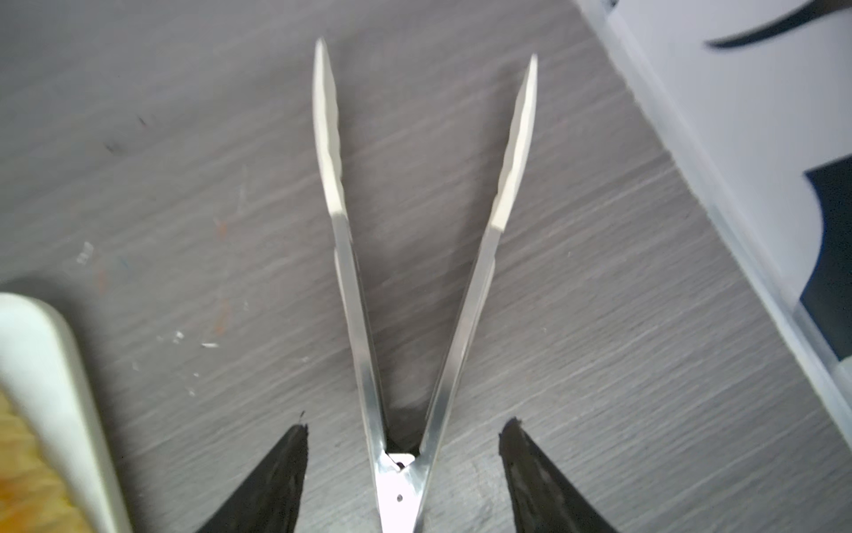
For the fingers to line up with the white tray located at (69,439), the hand should shift 7 inches left.
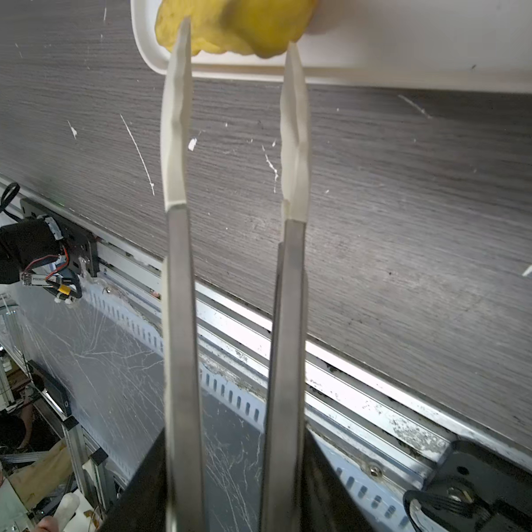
For the fingers to line up with the white tray located at (463,45), the hand should shift 4 inches right.
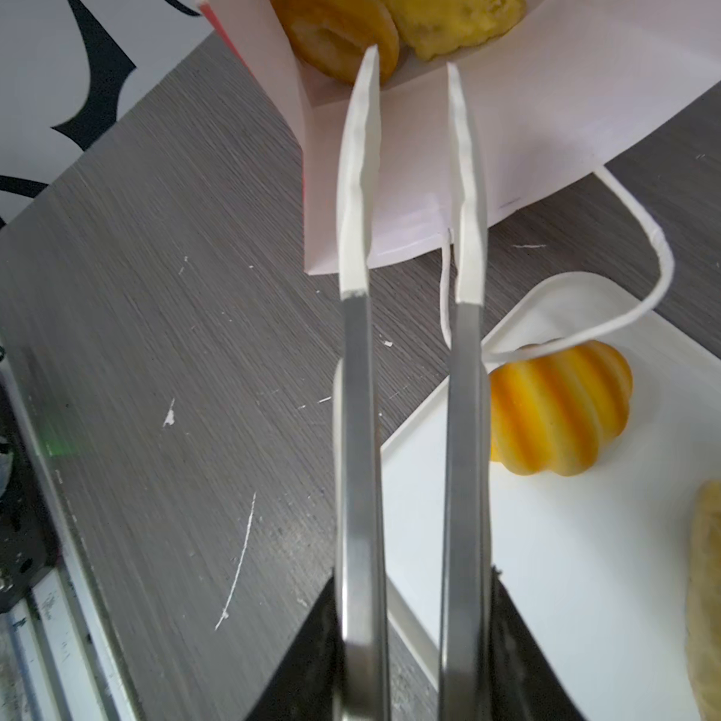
For the fingers to line up with the white rectangular tray located at (590,536), the hand should shift 4 inches right.
